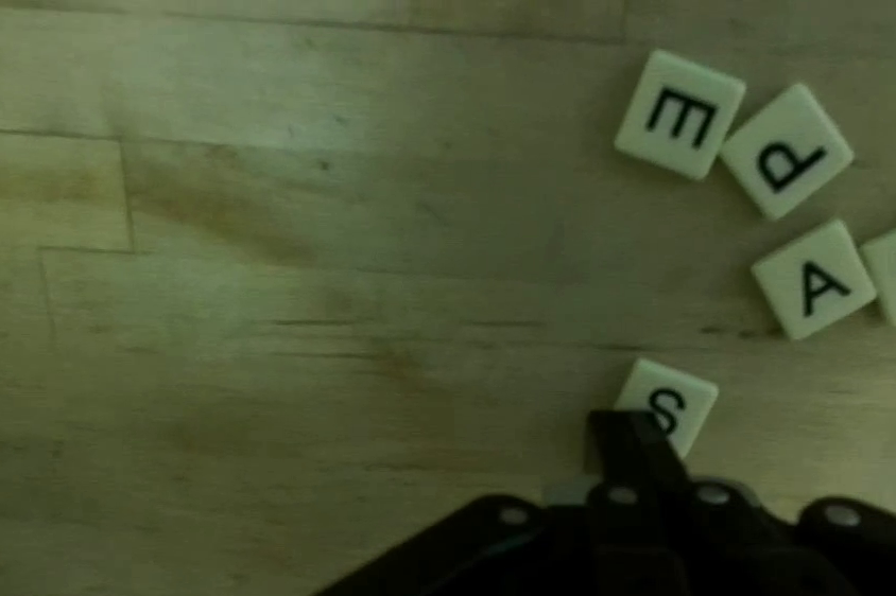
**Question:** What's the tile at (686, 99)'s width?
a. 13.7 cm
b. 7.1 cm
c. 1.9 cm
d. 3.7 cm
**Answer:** c

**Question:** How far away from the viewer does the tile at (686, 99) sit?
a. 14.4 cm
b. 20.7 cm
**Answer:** a

